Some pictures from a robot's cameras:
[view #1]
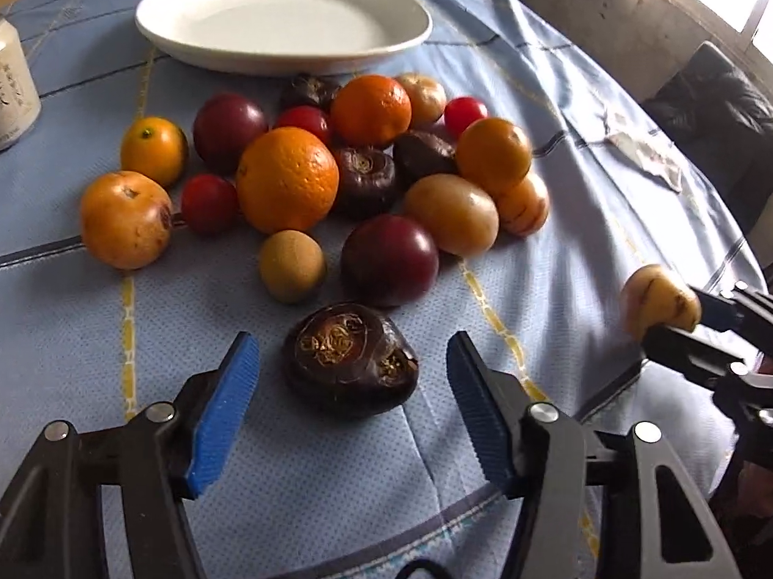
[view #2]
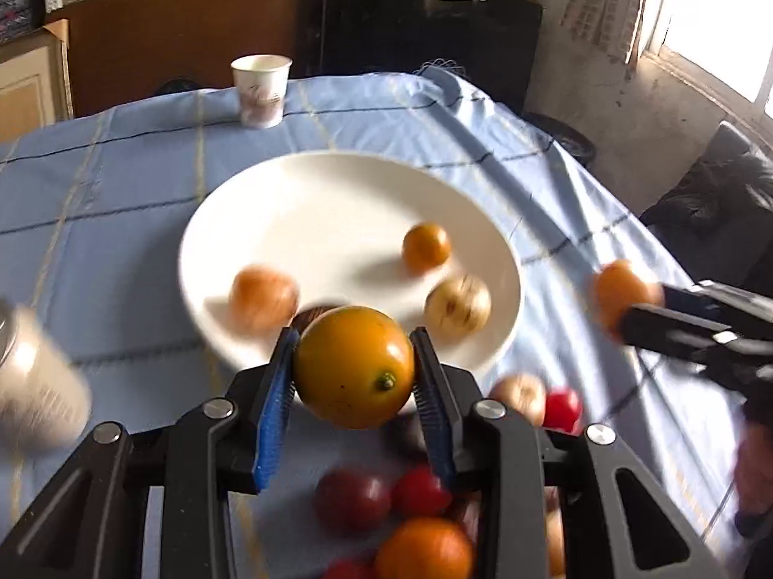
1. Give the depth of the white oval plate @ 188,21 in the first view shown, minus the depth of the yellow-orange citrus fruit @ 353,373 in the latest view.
7.1 inches
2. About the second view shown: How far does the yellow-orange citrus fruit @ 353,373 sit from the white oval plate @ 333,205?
Roughly 10.4 inches
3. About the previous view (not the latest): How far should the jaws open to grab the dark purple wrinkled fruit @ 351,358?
Roughly 1.6 inches
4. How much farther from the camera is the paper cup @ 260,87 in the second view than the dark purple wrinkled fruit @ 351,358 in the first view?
11.6 inches
